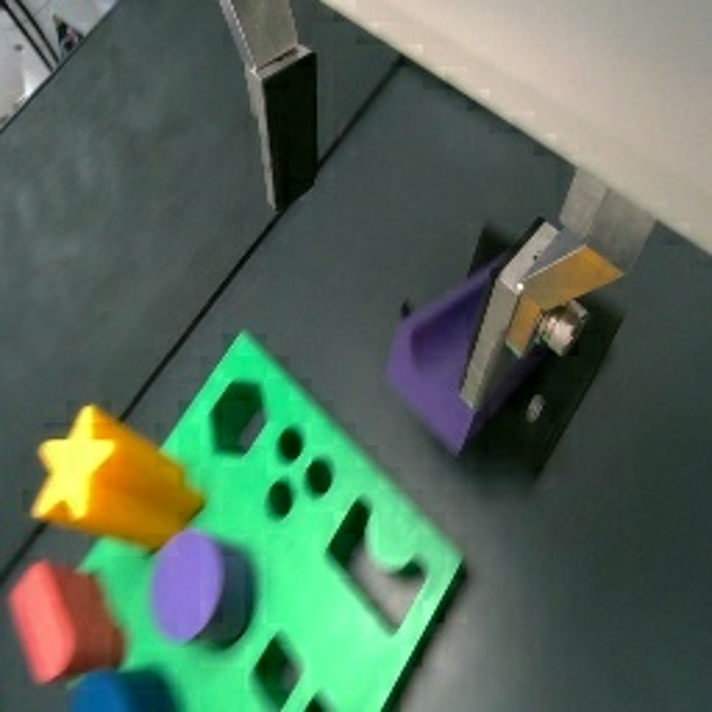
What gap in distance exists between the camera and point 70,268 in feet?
1.364

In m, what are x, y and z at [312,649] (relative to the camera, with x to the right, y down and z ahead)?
(-0.023, 0.142, 0.281)

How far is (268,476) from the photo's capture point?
0.330m

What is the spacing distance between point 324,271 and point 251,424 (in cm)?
13.6

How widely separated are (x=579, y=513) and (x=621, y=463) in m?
0.042

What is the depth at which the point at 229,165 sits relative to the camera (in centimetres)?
45.5

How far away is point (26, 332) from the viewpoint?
40.9 centimetres

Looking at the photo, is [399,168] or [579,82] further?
[399,168]

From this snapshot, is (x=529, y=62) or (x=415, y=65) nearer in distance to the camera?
(x=529, y=62)

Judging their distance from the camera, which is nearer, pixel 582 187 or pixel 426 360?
pixel 582 187

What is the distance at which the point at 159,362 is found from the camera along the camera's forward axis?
1.488 ft

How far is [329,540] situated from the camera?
302mm

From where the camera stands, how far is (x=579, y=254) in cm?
9.2

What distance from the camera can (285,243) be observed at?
471 mm

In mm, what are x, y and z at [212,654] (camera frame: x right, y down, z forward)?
(-93, 152, 297)

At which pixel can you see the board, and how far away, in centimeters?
[257, 376], 36.3 centimeters

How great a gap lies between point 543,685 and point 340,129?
0.435m

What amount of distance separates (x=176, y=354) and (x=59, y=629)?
0.226 meters
